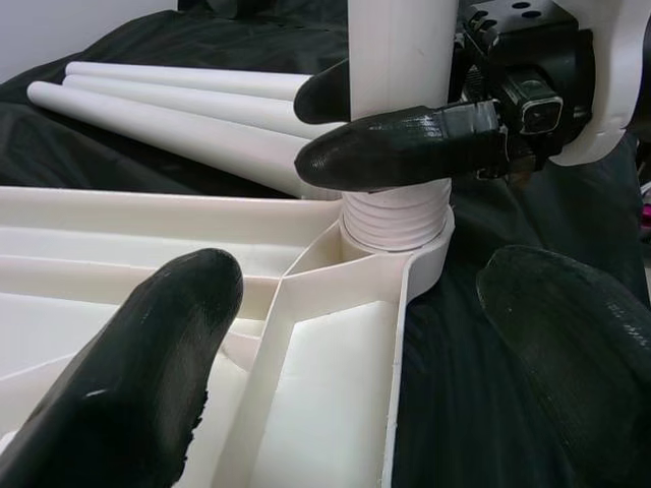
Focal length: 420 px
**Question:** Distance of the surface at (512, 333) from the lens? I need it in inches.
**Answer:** Depth: 3.5 in.

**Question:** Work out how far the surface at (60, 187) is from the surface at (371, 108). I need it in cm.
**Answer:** Roughly 30.8 cm.

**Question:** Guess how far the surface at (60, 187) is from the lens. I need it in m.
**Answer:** 0.345 m or so.

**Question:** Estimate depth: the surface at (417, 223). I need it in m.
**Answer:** Maybe 0.190 m.

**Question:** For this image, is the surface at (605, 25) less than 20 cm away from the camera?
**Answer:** Yes

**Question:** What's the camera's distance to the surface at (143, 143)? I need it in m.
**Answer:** The depth is 0.378 m.

